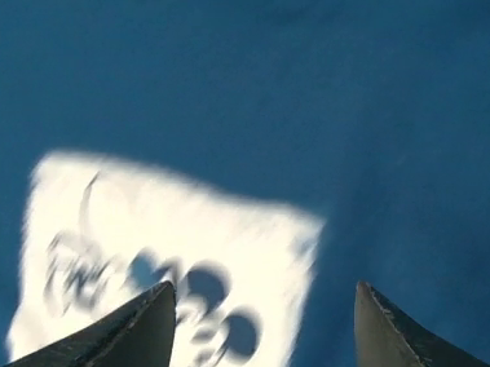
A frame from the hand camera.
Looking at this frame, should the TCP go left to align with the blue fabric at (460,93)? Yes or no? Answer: no
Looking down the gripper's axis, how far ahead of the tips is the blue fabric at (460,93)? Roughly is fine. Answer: 12 centimeters
